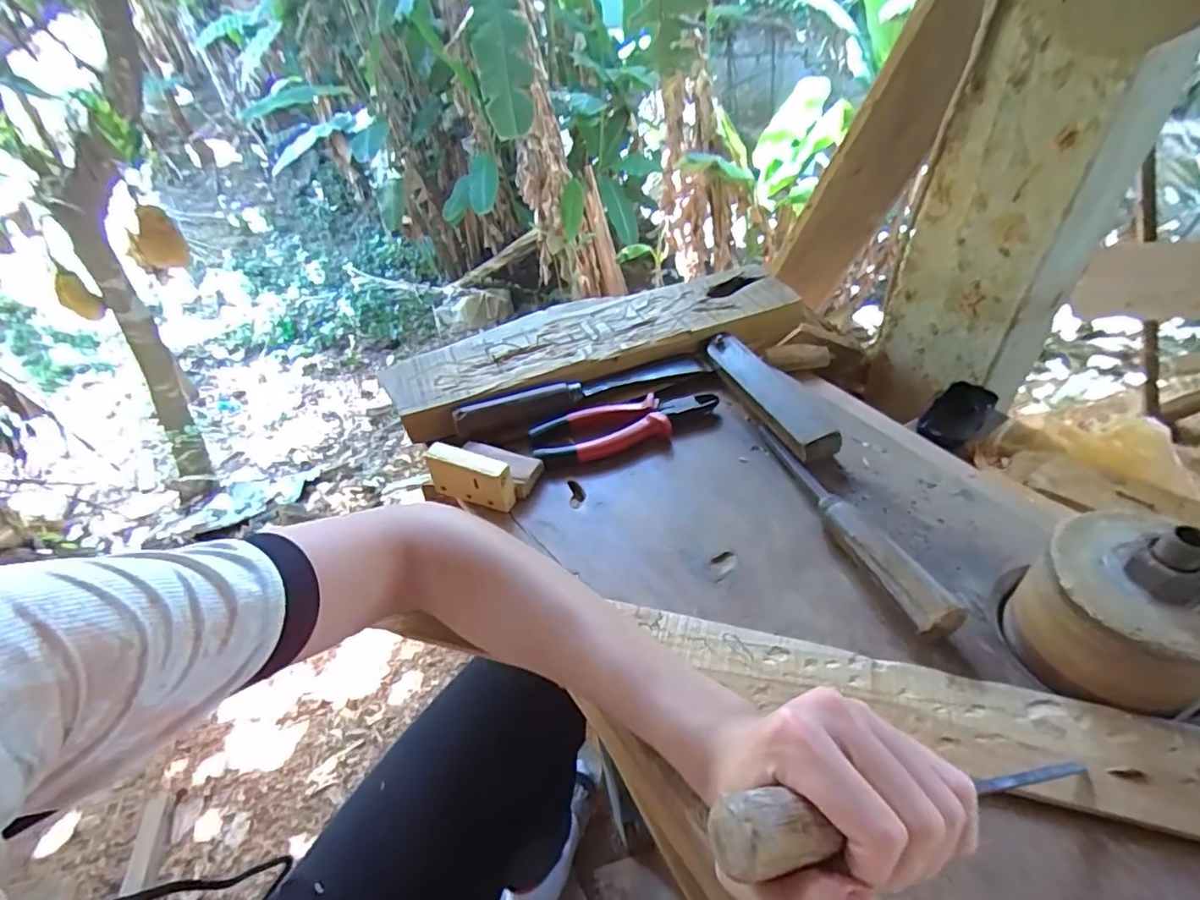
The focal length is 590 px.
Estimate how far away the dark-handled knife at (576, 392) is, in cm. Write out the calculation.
Opposite edges: (456, 426), (707, 364)
Actual span across the view ≈ 26.6 cm
Apparent span = sqrt((707 - 456)^2 + (426 - 364)^2) = 259 px
Depth = focal length * actual span / apparent span = 590 * 26.6 / 259 = 60.6 cm
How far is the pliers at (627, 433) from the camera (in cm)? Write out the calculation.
Opposite edges: (533, 451), (718, 404)
Actual span across the view ≈ 18.6 cm
Apparent span = sqrt((718 - 533)^2 + (451 - 404)^2) = 191 px
Depth = focal length * actual span / apparent span = 590 * 18.6 / 191 = 57.5 cm
